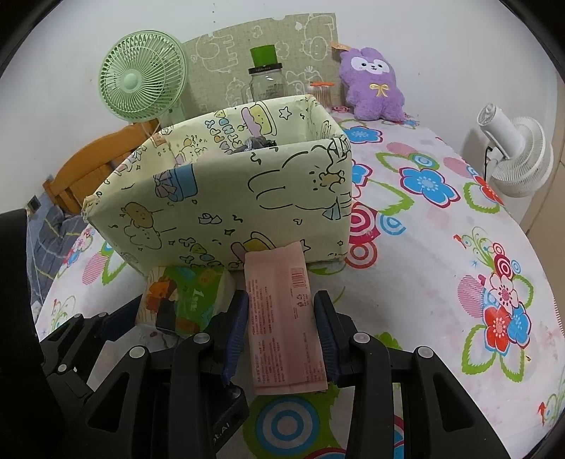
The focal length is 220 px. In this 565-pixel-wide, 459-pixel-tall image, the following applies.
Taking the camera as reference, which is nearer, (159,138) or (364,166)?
(159,138)

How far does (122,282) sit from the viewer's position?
0.633 feet

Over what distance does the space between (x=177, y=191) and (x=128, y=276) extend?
157 mm

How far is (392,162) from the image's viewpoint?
256mm

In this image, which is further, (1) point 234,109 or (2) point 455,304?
(1) point 234,109

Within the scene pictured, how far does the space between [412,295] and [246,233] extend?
0.410 feet

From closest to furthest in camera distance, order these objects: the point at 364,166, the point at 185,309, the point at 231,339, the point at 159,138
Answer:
the point at 231,339 < the point at 185,309 < the point at 159,138 < the point at 364,166

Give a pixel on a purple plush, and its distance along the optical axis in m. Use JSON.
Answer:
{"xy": [370, 84], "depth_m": 0.341}

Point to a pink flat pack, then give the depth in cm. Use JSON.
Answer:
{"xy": [282, 310], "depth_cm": 11.7}

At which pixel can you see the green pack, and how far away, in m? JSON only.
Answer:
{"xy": [187, 289], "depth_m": 0.142}

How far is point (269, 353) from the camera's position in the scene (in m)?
0.103

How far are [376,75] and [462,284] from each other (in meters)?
0.447

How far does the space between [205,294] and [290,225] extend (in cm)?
7.3

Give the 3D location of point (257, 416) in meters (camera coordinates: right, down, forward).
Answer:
(-0.014, 0.105, 0.099)

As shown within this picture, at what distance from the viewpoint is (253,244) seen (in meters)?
0.143

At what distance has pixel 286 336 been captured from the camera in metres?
0.107

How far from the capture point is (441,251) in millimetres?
151

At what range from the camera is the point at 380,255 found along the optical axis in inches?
6.41

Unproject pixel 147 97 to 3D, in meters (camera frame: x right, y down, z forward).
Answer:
(-0.265, -0.286, 0.300)

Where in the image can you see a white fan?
(515, 155)

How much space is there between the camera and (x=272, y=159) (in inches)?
3.80

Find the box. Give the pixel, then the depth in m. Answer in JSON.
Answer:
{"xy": [229, 204], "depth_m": 0.118}
